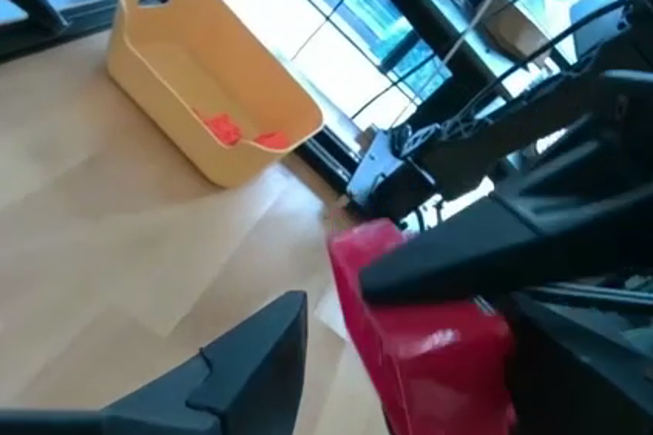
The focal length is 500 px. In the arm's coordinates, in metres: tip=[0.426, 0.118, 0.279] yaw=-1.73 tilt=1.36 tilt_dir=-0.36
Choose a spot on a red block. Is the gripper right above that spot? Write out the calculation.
Red block: pixel (423, 355)
Spot straight below the gripper: (396, 315)
Gap right in the picture ~ -0.003 m
Gap up in the picture ~ -0.018 m
Picture right, in the arm's axes = (cos(yaw), sin(yaw)) = (cos(-1.73), sin(-1.73)) = (-0.159, -0.987)
Picture up, in the arm's axes = (-sin(yaw), cos(yaw)) = (0.987, -0.159)
Move = gap right * picture right + gap up * picture up = -0.003 * (-0.159, -0.987) + (-0.018) * (0.987, -0.159) = (-0.017, 0.006) m
New position = tip + move = (0.426, 0.118) + (-0.017, 0.006) = (0.409, 0.124) m
Distance to move = sqrt((-0.017)**2 + 0.006**2) = 0.018 m
Lined up (within 0.02 m)? 0.018 < 0.02, so yes
